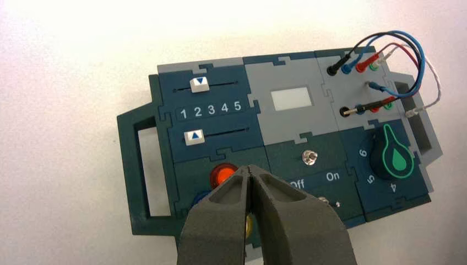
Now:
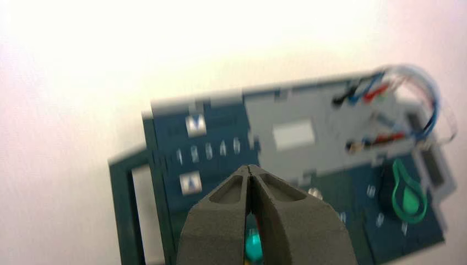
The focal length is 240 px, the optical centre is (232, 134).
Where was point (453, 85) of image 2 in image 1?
[442, 67]
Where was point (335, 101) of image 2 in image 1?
[330, 69]
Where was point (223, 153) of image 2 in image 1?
[225, 109]
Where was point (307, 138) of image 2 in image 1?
[304, 101]
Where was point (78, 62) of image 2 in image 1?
[83, 30]
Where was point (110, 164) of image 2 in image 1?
[118, 116]
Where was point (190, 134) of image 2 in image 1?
[194, 91]
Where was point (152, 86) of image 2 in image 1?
[155, 56]
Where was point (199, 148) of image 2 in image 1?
[201, 105]
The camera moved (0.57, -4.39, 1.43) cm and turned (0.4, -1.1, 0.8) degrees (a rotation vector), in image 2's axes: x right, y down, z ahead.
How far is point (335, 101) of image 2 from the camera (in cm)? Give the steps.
Same point in image 1: (330, 69)
Lens distortion: small
With the camera's turn undone = (330, 69) rotated by (-0.4, 1.1, -0.8) degrees = (334, 69)
Parallax in y = 69 - 101 = -32 px
Pixels from centre = 69 - 134 = -65 px
Depth = (focal length * move down - pixels from centre * move ahead) / parallax = (240 * (-4.39) - (-65) * 1.43) / (-32) = (-1053.6 - (-92.95)) / (-32) = -960.65 / (-32) = 30.0 cm
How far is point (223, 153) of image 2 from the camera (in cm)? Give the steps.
Same point in image 1: (225, 109)
Lens distortion: small
With the camera's turn undone = (225, 109) rotated by (-0.4, 1.1, -0.8) degrees = (229, 111)
Parallax in y = 111 - 153 = -42 px
Pixels from centre = 111 - 134 = -23 px
Depth = (focal length * move down - pixels from centre * move ahead) / parallax = (240 * (-4.39) - (-23) * 1.43) / (-42) = (-1053.6 - (-32.89)) / (-42) = -1020.71 / (-42) = 24.3 cm
